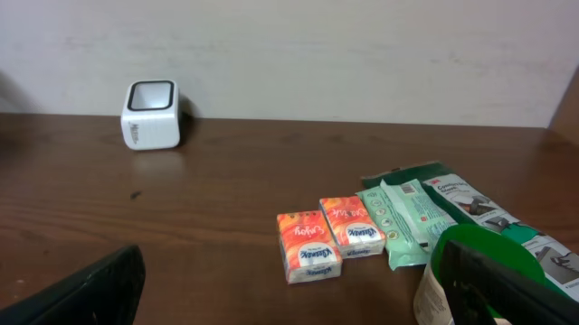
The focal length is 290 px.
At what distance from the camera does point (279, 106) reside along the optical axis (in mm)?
610

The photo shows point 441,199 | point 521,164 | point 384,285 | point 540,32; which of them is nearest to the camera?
point 384,285

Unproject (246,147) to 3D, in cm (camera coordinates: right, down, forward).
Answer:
(-7.0, -2.4, 51.5)

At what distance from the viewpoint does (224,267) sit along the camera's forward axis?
11.69 inches

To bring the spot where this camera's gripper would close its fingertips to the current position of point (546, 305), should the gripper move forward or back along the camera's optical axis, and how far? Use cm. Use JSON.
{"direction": "back", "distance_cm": 3.7}

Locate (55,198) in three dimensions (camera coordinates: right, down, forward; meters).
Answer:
(-0.305, 0.049, 0.383)

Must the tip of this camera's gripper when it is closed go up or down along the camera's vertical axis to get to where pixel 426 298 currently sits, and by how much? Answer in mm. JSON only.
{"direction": "down", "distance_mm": 74}

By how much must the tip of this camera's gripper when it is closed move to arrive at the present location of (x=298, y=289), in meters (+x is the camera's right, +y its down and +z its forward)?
(0.011, 0.087, 0.183)

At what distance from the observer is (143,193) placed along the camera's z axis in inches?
15.58

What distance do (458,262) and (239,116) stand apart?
0.57 metres

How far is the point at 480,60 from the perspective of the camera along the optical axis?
0.56 meters

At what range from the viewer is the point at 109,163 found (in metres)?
0.46

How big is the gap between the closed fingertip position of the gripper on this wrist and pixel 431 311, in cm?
19.2

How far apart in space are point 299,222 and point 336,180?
0.467ft

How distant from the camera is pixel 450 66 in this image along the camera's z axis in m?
0.56

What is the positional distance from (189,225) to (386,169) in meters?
0.30

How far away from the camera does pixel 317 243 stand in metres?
0.29

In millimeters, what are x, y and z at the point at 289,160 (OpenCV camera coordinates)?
(5, -2, 482)

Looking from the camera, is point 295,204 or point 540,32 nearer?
point 295,204

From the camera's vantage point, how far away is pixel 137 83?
1.731 ft

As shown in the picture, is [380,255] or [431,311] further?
[380,255]

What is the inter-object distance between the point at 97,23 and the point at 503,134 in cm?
81.5

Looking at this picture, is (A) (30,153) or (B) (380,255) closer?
(B) (380,255)

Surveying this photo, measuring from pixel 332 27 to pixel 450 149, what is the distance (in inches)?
12.10

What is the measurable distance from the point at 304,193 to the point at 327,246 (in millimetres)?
127

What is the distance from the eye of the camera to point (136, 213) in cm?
36.2

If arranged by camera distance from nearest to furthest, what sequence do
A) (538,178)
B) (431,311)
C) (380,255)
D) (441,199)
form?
(431,311) → (380,255) → (441,199) → (538,178)
